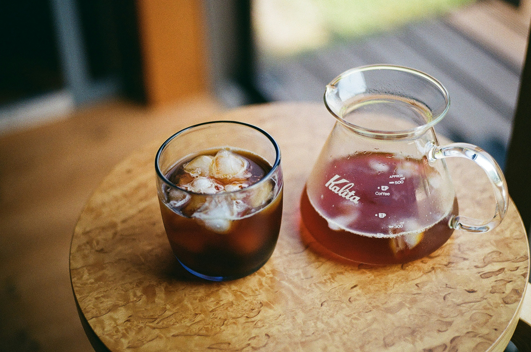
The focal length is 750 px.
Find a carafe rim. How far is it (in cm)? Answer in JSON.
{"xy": [380, 133], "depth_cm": 50.0}
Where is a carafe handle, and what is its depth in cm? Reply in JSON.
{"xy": [491, 176], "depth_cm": 50.5}
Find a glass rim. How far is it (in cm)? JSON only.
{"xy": [221, 193], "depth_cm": 48.7}
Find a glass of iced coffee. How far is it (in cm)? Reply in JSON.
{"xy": [220, 198], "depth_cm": 49.0}
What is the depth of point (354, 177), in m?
0.535
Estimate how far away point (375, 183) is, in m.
0.528
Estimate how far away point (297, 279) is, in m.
0.545
